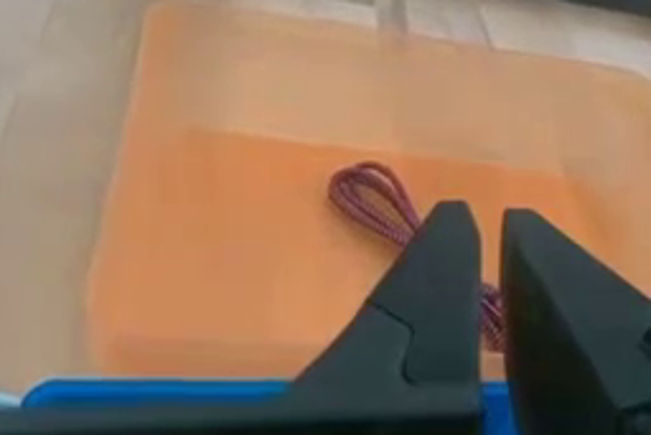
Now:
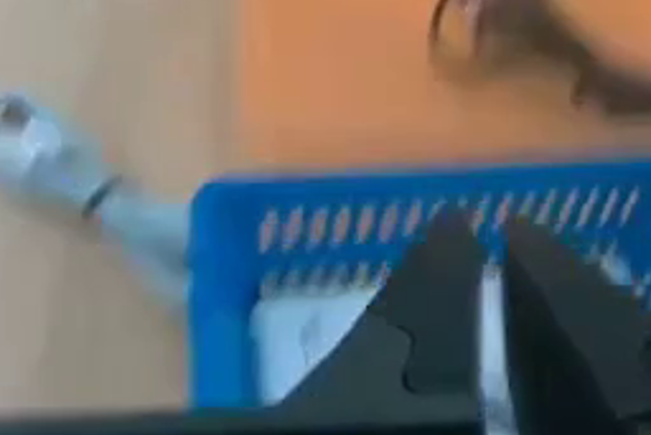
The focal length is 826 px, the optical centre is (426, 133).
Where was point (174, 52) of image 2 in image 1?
[46, 234]
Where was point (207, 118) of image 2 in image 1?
[67, 306]
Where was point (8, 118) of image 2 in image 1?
out of view
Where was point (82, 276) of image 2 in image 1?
out of view
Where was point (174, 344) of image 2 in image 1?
out of view
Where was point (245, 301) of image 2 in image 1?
out of view
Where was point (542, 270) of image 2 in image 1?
on the gripper
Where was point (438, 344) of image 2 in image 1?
on the gripper
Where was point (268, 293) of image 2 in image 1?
out of view
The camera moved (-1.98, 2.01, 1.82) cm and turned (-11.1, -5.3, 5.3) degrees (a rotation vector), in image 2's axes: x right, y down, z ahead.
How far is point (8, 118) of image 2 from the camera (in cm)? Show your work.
Same point in image 1: out of view, so can't triangulate
Depth by eye ≈ 28.4 cm
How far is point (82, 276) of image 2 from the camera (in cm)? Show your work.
Same point in image 1: out of view, so can't triangulate
Depth by eye ≈ 25.9 cm
